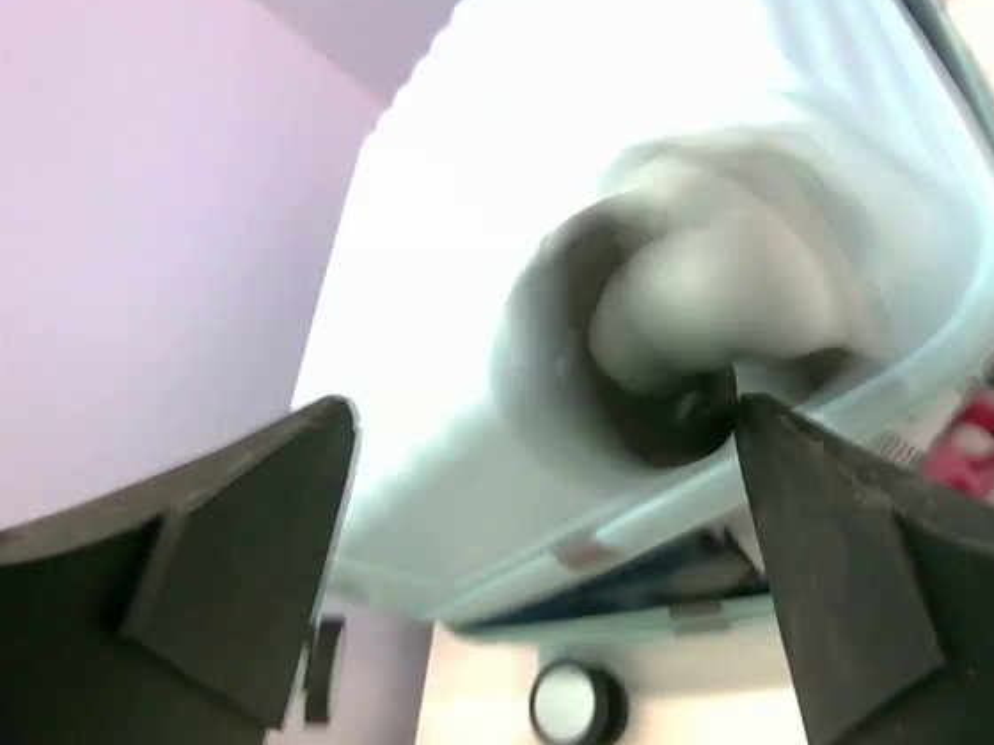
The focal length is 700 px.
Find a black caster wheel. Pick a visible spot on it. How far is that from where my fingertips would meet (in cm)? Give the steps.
Where the fingertips would meet: pixel (548, 390), depth ≈ 14.9 cm
Black caster wheel: pixel (577, 705), depth ≈ 46.4 cm
Forward = object depth − fingertip depth = 46.4 − 14.9 = 31.5 cm
Right of the fingertips ≈ 0.7 cm
Down from the fingertips ≈ 24.9 cm
Straight-line distance = √(forward² + right² + down²) = √(31.5² + 0.7² + 24.9²) = 40.2 cm
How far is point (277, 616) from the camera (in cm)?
11.1
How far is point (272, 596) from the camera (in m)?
0.109
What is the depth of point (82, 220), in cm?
49.4
